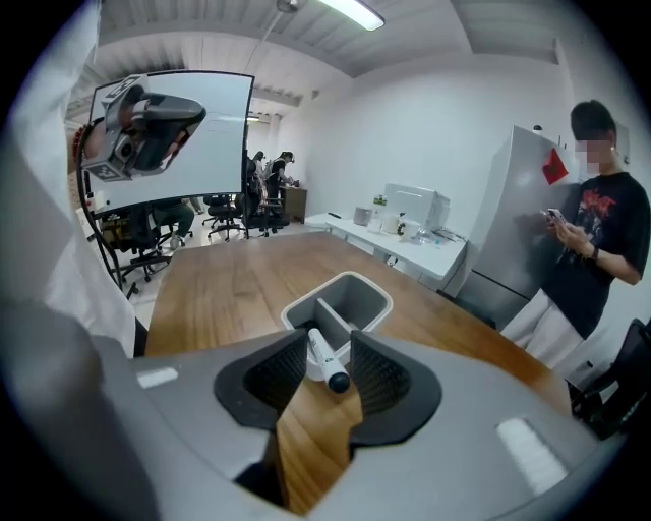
the spot at (x=410, y=259) depth (from camera): 49.1 centimetres
the spot at (x=315, y=177)-the grey two-compartment pen holder near (x=371, y=297) closer to camera: The grey two-compartment pen holder near (x=371, y=297)
measured depth of the spot at (x=221, y=233): 236.7 centimetres
camera depth of the spot at (x=220, y=325): 21.3 centimetres
est. distance the grey two-compartment pen holder near (x=371, y=297) to the spot at (x=453, y=194): 157.3 centimetres
more distant: the spot at (x=192, y=179) or the spot at (x=326, y=146): The spot at (x=326, y=146)
